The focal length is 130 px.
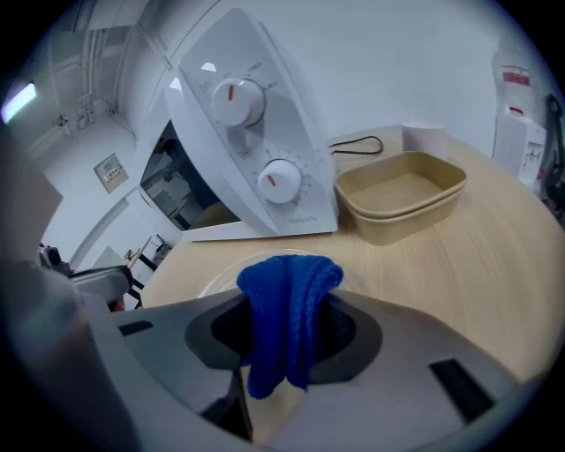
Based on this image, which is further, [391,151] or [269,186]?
[391,151]

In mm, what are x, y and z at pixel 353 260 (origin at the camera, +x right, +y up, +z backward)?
(76, -43, -138)

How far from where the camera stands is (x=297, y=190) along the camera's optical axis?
0.117m

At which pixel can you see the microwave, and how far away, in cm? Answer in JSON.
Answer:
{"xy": [237, 149], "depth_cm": 11.6}

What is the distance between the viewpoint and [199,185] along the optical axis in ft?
0.566

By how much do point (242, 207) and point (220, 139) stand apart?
0.076 metres

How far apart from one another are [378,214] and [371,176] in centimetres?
11.5

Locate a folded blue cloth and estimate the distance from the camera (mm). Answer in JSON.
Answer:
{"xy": [285, 322], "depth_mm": 67}

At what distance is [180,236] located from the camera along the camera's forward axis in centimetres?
34.6

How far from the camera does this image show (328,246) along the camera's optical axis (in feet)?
0.546

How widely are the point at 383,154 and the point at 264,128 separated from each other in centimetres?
35.0

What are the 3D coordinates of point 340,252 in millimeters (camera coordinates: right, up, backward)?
(66, -36, -153)

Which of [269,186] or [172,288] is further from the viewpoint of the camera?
[172,288]

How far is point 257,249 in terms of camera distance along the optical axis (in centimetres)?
22.0

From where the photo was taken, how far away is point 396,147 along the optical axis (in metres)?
0.293

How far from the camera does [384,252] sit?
127mm

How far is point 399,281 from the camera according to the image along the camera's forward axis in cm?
9.9

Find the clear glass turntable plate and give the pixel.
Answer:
[229,276]

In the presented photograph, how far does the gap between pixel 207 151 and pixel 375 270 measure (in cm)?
20.0

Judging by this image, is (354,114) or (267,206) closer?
(267,206)
